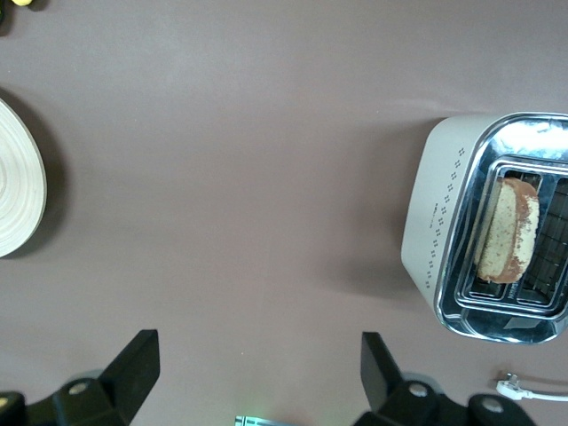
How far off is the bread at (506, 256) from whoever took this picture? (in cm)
Roughly 32.9 centimeters
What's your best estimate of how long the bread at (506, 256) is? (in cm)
Roughly 10.1 centimeters
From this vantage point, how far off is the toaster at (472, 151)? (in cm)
Roughly 34.0 centimeters
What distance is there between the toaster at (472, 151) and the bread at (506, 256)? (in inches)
Roughly 4.2 inches
